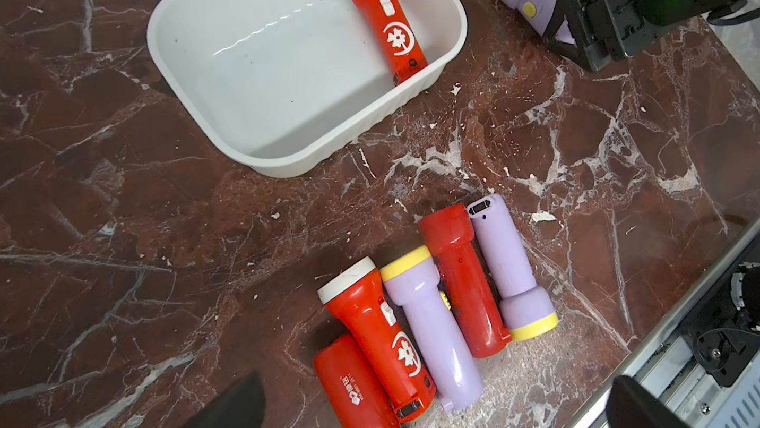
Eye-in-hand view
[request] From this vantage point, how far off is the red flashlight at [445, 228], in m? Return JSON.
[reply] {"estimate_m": 0.304}
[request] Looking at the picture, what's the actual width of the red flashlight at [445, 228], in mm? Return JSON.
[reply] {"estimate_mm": 35}
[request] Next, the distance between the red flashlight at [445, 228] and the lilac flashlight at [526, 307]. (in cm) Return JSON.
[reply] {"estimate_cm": 9.3}
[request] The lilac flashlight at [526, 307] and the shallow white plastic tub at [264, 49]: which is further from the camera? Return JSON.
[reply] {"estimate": "shallow white plastic tub"}
